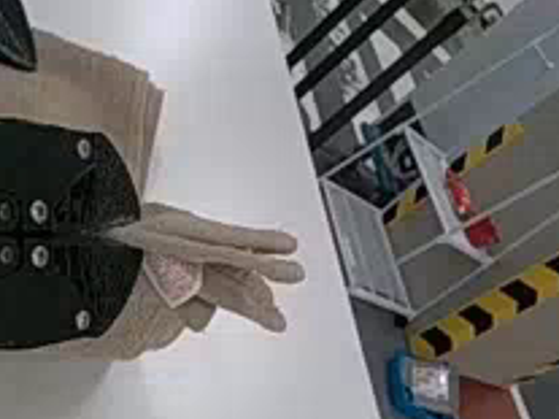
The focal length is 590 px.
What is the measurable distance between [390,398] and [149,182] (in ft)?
5.921

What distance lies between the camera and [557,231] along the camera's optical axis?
6.524 feet

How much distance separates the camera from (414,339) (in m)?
2.281

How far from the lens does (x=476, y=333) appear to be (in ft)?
7.043

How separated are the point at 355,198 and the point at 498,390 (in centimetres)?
122.6

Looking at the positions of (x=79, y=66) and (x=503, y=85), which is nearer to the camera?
(x=79, y=66)

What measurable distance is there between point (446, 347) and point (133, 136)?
200.7 centimetres

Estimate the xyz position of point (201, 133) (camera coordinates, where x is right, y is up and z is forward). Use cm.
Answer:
(-6.9, 6.8, 54.3)

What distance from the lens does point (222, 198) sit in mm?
506

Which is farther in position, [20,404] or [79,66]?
[79,66]

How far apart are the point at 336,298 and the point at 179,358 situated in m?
0.202

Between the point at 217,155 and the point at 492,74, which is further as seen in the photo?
the point at 492,74

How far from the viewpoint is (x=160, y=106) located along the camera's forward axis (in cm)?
48.9

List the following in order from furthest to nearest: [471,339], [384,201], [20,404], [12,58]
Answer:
[384,201] > [471,339] > [12,58] > [20,404]

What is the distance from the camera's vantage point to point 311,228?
0.579 meters

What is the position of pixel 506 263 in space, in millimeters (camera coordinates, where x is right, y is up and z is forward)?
(837, -199, 2084)

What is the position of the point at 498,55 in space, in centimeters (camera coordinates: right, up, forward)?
(94.4, 66.4, 246.3)

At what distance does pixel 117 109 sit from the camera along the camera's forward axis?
0.466 m

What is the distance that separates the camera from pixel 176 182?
47.7 centimetres

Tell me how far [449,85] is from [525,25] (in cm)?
39.8

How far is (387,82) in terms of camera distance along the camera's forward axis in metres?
2.219

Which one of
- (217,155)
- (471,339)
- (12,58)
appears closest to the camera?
(12,58)

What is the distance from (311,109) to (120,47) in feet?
8.546
